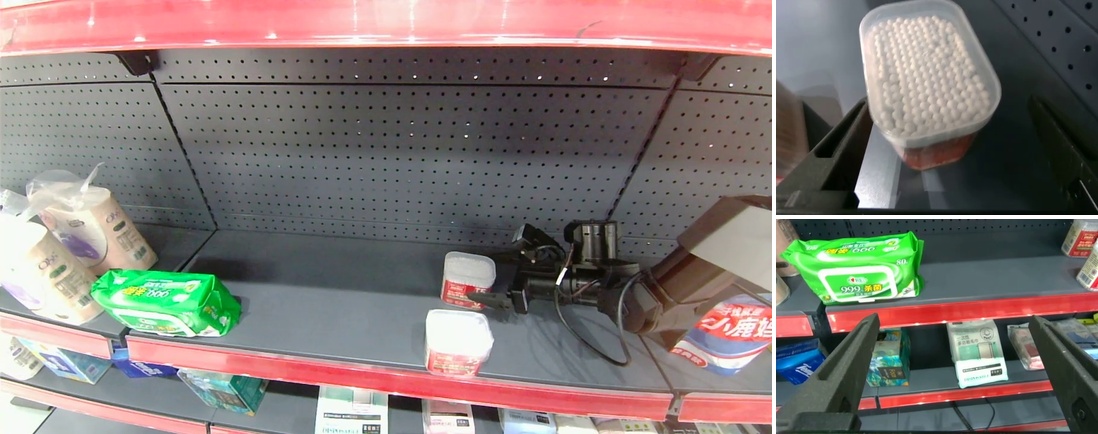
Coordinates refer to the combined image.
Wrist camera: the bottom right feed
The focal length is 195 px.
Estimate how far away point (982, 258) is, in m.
0.470
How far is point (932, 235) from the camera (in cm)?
55.9
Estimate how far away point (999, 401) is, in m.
1.026
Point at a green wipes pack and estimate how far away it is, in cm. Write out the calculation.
Position in the image: (855, 263)
Edge pixels: (800, 273), (919, 264)
Apparent size = √((919 − 800)² + (273 − 264)²) = 119 px
Actual size ≈ 19.1 cm
Depth = focal length × actual size ÷ apparent size = 195 × 19.1 ÷ 119 = 31.3 cm
